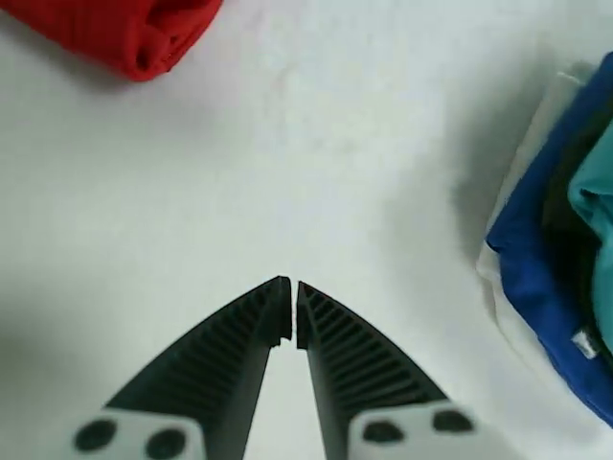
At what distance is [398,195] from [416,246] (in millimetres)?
27

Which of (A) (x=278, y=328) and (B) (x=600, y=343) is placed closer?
(A) (x=278, y=328)

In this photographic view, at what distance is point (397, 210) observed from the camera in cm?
21.1

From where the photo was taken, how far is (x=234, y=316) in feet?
0.367

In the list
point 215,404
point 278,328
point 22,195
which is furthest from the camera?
point 22,195

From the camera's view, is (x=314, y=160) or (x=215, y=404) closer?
(x=215, y=404)

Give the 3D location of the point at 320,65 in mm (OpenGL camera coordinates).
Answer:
(2, 76, -199)

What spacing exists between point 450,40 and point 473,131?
4.5 centimetres

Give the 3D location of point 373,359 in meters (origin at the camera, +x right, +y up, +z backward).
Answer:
(0.013, -0.029, -0.096)

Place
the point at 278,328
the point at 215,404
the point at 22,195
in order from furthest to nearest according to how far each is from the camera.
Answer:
the point at 22,195 → the point at 278,328 → the point at 215,404

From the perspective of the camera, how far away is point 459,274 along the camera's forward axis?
0.220 meters

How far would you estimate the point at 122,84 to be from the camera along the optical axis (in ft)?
0.600

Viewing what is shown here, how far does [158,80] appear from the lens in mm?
186

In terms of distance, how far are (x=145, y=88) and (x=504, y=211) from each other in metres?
0.168

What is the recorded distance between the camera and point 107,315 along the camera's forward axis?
18.8cm

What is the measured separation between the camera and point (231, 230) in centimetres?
19.6

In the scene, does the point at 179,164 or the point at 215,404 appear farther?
the point at 179,164

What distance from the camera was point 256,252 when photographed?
7.84 inches

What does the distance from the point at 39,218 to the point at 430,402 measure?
17.2 cm

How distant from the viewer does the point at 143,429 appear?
7.2cm

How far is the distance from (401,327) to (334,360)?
12.7 cm

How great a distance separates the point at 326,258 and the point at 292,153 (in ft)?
0.169

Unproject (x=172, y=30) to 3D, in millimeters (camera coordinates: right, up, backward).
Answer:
(-58, 80, -174)
